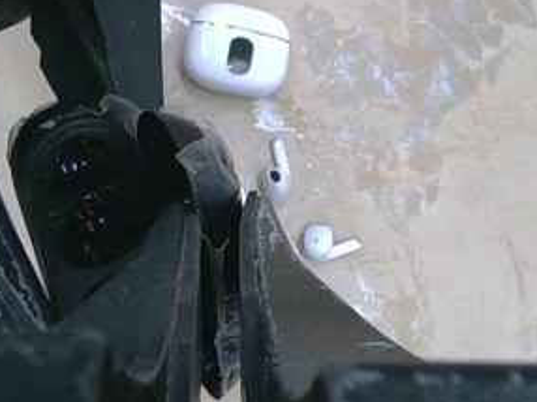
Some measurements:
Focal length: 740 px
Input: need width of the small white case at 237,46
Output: 5.2 centimetres.
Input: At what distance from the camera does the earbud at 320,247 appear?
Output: 37.5 centimetres.
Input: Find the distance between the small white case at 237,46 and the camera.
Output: 36.8 centimetres.
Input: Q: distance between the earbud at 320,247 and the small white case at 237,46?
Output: 10.9 centimetres.
